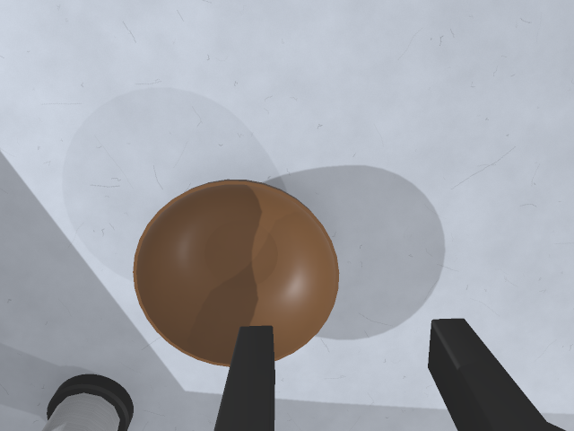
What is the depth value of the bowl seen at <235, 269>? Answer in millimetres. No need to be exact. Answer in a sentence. In this image, the depth of the bowl seen at <235, 269> is roughly 481 mm.
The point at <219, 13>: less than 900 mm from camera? yep
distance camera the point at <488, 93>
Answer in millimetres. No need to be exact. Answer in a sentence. In camera coordinates, the point at <488, 93> has a depth of 434 mm.
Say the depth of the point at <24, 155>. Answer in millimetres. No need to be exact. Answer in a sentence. From the viewpoint of this photo, the point at <24, 155> is 443 mm away.
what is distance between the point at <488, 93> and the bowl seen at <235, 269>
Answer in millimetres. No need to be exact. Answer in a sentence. The distance of the point at <488, 93> from the bowl seen at <235, 269> is about 296 mm.
